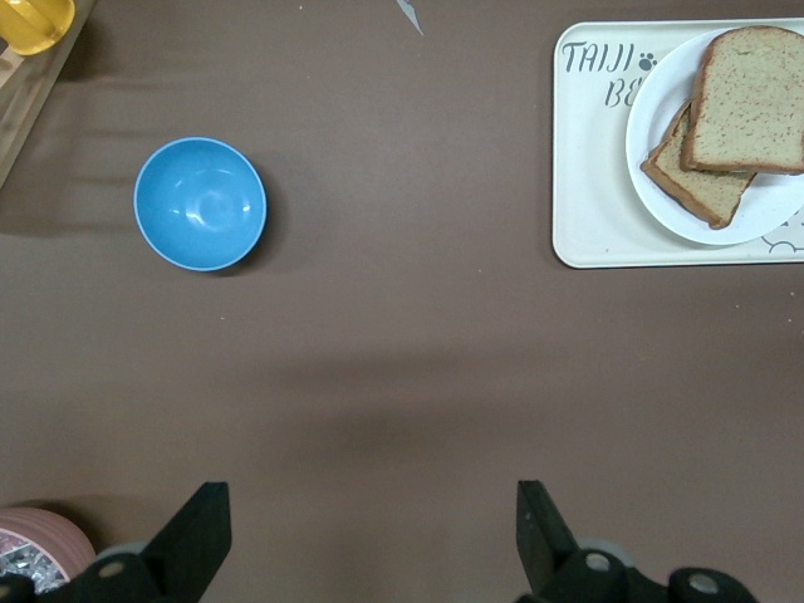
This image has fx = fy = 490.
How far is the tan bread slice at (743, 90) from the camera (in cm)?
49.3
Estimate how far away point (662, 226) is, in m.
0.565
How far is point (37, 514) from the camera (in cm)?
55.9
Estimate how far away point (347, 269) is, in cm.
56.1
